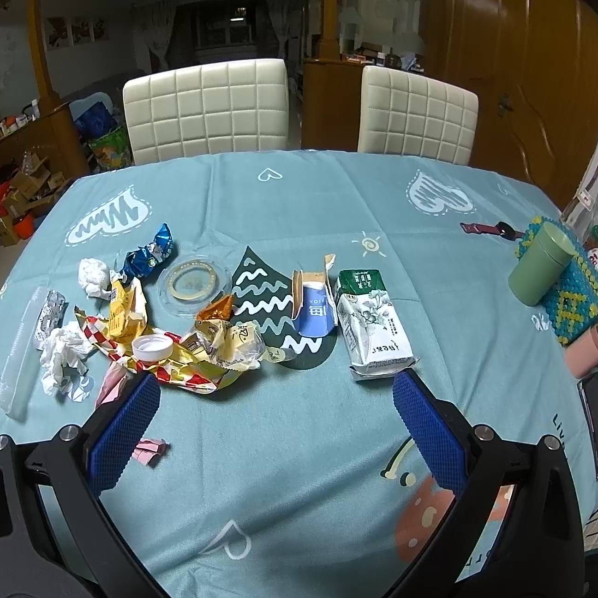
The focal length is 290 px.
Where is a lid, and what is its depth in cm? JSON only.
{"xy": [193, 282], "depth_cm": 32.2}
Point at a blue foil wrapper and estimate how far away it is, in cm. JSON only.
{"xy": [141, 261], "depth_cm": 31.0}
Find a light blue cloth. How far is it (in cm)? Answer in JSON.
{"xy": [275, 463], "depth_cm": 20.4}
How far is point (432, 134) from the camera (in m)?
0.630
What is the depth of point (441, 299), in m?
0.304
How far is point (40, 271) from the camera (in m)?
0.346
